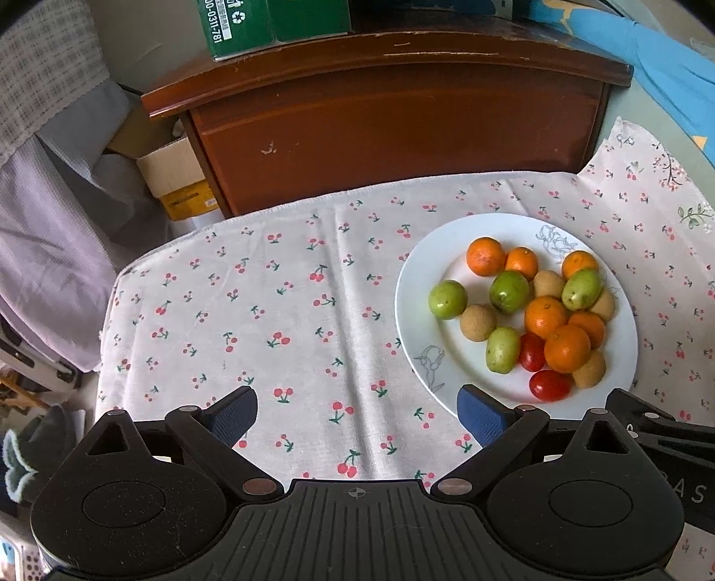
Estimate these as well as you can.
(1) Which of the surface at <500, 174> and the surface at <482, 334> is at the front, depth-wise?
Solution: the surface at <482, 334>
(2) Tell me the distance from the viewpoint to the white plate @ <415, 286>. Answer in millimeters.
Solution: 248 mm
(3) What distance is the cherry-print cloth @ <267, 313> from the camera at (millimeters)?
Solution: 265 mm
